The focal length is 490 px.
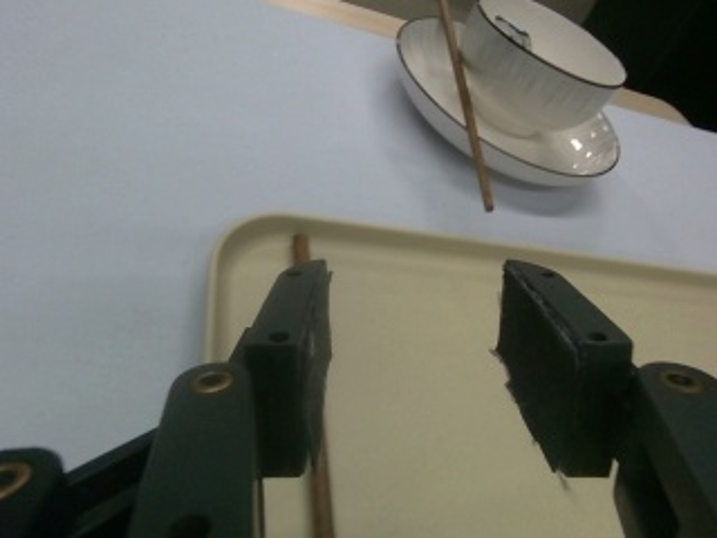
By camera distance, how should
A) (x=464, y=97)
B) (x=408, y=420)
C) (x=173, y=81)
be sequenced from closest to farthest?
1. (x=408, y=420)
2. (x=173, y=81)
3. (x=464, y=97)

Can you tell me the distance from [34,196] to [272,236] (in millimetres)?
94

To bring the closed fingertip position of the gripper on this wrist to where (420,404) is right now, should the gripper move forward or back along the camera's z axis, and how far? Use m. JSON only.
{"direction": "forward", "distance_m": 0.080}

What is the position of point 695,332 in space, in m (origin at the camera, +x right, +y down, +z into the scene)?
(0.204, 0.039, 0.288)

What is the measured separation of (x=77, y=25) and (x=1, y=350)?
0.198 metres

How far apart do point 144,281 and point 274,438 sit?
132mm

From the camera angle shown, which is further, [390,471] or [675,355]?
[675,355]

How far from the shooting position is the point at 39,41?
9.73 inches

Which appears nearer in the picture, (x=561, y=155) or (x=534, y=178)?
(x=534, y=178)

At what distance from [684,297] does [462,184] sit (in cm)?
16.1

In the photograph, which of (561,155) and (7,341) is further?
(561,155)

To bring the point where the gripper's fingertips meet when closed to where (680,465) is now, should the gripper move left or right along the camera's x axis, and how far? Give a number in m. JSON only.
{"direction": "right", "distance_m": 0.024}

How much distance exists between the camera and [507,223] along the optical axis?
0.973 ft

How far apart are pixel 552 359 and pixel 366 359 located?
0.124 m

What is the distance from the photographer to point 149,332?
0.176m

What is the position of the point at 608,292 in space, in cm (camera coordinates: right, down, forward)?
(14.7, 1.4, 28.2)

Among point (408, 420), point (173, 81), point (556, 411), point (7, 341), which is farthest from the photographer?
point (173, 81)

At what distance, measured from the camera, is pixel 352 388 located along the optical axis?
186 millimetres

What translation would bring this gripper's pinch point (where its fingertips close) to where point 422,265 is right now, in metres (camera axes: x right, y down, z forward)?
(0.019, -0.008, 0.129)

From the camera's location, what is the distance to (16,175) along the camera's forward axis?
195mm

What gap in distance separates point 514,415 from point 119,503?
0.175 m

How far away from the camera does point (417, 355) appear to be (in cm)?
20.7

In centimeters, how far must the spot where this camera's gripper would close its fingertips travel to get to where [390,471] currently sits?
8.8

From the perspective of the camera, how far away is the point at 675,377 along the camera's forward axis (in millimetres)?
68

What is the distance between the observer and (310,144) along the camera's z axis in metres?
0.275

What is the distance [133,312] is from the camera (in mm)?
178

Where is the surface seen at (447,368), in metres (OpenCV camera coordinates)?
(0.038, 0.043, 0.208)
